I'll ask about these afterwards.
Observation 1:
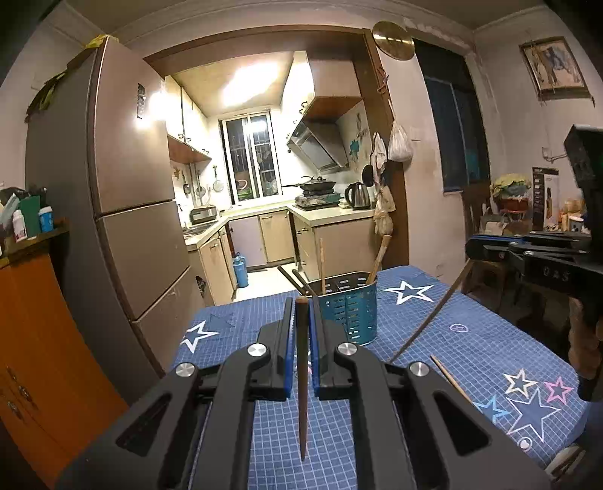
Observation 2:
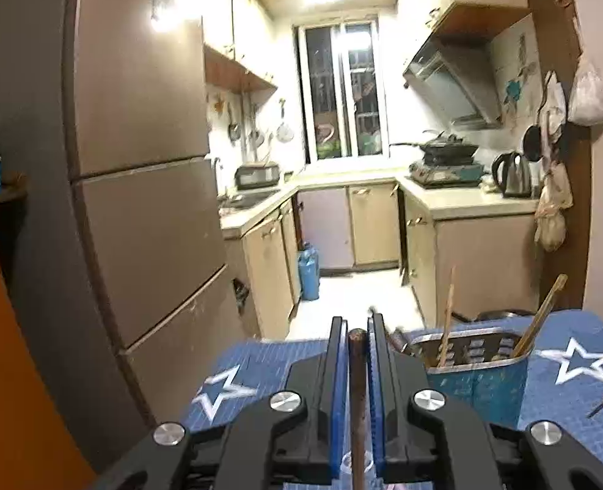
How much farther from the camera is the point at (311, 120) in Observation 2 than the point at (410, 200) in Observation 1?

2.03 metres

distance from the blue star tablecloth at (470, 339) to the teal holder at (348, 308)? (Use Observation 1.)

about 0.28 metres

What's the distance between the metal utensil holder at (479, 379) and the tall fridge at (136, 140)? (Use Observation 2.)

about 0.79 metres

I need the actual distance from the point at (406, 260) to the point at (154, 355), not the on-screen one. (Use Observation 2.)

about 2.35 metres

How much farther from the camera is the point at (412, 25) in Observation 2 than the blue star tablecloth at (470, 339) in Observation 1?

1.80 metres

